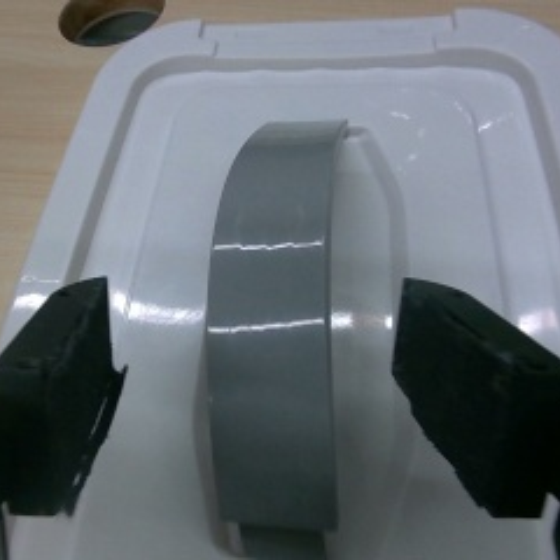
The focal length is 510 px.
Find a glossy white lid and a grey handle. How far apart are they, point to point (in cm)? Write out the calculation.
Glossy white lid: pixel (556, 234), depth: about 14.8 cm
Grey handle: pixel (274, 339), depth: about 9.7 cm
Offset in the image plane: about 9.4 cm
Depth offset = 14.8 - 9.7 = 5.1 cm
Distance = sqrt(offset in the image plane^2 + depth offset^2) = sqrt(9.4^2 + 5.1^2) = 10.7 cm
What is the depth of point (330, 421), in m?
0.093
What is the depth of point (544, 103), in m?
0.171
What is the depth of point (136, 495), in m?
0.130
